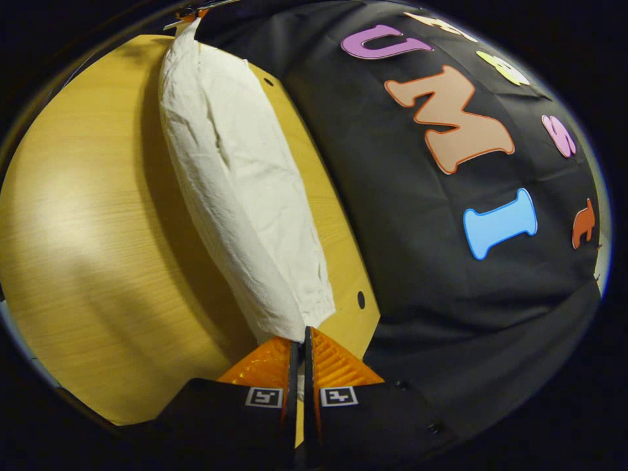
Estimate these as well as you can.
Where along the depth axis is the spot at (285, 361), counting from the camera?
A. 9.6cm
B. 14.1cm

A

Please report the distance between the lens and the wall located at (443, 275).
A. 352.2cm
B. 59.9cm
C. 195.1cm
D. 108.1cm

B

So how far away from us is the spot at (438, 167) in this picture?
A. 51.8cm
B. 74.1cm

A

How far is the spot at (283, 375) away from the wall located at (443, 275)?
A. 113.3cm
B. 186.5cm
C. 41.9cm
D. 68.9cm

D

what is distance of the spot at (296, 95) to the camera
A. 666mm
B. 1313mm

A

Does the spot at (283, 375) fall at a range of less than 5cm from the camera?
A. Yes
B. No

B

